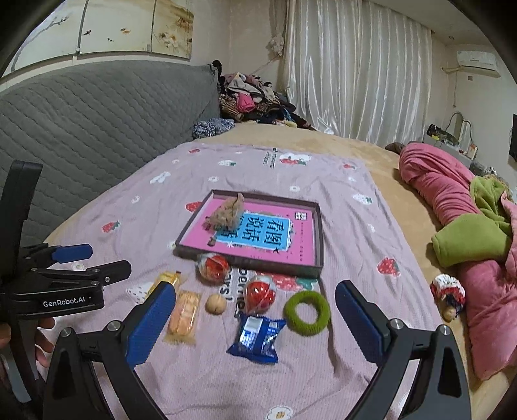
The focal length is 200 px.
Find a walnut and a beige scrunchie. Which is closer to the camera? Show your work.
Walnut: at (216, 303), depth ≈ 29.4 cm
Beige scrunchie: at (227, 210), depth ≈ 45.8 cm
Compare the depths: 29.4 < 45.8
Answer: walnut
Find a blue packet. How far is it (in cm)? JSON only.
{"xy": [256, 337], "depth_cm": 24.5}
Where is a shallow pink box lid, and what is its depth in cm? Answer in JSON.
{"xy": [318, 239], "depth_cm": 44.1}
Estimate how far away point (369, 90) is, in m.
1.838
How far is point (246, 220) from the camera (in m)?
0.502
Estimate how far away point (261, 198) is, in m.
0.553
